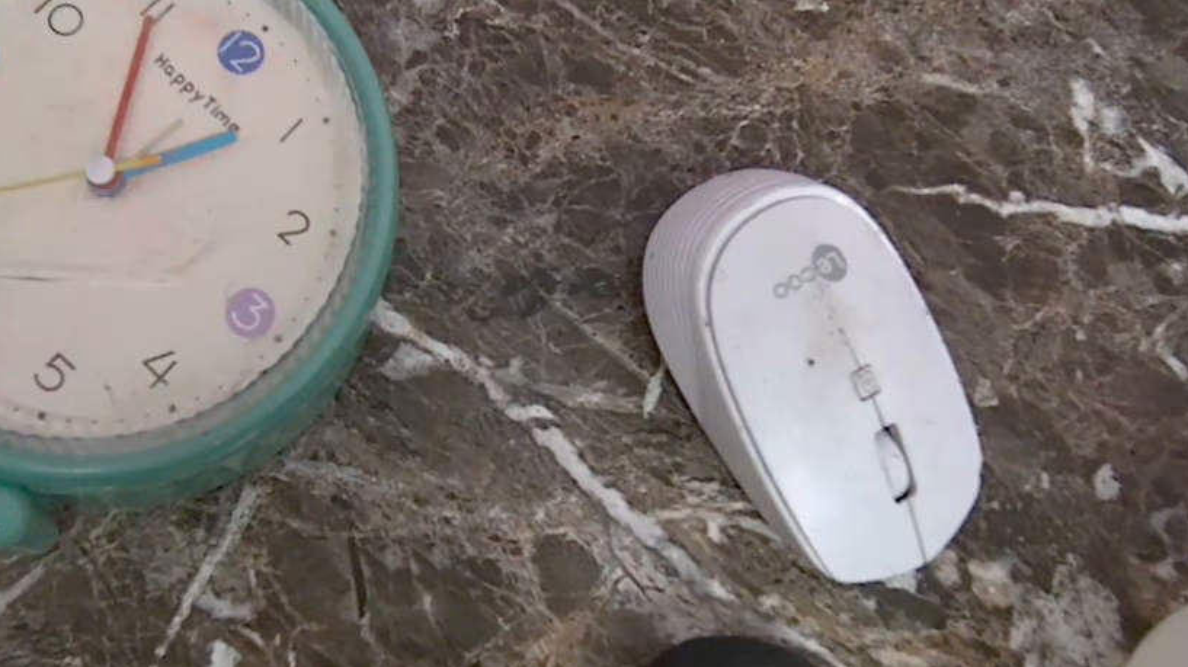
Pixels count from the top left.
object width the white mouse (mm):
59
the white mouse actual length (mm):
97
